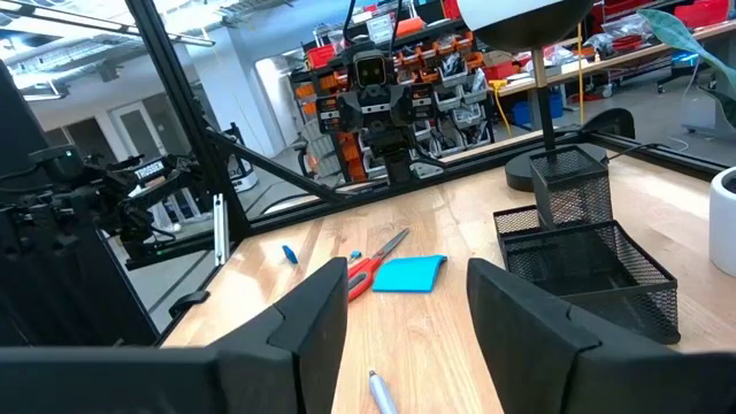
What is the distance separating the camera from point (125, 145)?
4.736m

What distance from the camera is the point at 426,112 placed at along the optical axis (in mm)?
609

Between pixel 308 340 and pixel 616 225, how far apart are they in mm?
354

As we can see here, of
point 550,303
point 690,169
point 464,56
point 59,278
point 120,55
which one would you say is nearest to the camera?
point 550,303

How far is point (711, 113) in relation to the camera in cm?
275.4

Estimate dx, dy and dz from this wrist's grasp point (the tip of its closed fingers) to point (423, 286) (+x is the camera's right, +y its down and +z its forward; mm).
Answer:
(51, 71, 316)

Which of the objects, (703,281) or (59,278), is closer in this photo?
(703,281)

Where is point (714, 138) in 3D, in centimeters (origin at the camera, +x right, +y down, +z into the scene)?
(227.0, -46.2, 242.3)

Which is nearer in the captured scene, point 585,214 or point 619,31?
point 585,214

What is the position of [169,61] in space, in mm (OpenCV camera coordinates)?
(-368, -271, 679)

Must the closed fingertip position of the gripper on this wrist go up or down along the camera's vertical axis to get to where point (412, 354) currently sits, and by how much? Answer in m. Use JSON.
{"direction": "down", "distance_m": 0.115}

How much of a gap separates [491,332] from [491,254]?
383 millimetres

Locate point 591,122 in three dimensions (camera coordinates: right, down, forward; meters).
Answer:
(0.422, -0.164, 0.702)

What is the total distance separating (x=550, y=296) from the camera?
0.079m

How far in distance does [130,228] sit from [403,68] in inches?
71.56

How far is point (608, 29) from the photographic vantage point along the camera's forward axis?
2.331 m

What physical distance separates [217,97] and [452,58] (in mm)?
3755

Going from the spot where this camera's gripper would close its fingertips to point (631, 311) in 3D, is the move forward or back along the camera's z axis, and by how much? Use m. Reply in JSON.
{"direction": "forward", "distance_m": 0.157}

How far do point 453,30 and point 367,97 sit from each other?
186.2cm

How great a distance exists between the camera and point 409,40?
215.5cm

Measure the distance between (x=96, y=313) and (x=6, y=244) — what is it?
1597 millimetres

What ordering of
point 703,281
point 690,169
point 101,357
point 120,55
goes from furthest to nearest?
point 120,55 → point 690,169 → point 703,281 → point 101,357

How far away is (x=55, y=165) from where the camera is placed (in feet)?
2.196

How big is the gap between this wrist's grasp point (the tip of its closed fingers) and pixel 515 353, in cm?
4.0

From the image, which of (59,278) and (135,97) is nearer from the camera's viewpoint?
(59,278)

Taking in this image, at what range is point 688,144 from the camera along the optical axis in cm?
246.4

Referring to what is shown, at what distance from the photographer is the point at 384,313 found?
40.7 centimetres
